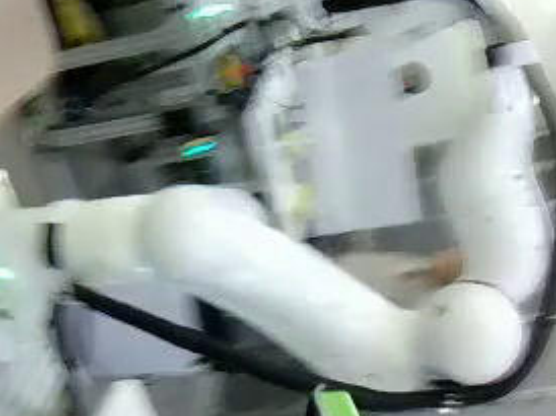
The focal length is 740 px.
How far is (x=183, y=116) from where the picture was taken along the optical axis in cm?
249.8

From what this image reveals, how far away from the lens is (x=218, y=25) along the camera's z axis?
2.495 m

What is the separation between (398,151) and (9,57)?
218.6 centimetres

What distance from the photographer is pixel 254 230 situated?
0.827m

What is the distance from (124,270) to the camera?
0.867 metres

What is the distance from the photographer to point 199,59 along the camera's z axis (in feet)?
8.257

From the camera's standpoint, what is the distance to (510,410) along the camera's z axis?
11.906 ft

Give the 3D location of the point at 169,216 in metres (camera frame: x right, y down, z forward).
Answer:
(-0.121, 0.009, 0.822)

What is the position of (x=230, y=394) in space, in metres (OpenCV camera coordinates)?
(-0.254, 1.064, 4.107)

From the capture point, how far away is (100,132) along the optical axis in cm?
244.0

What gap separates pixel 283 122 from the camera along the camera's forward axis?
9.509ft

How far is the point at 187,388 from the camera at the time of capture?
139.78 inches

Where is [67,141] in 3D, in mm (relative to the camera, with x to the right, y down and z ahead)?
(-726, -234, 2480)
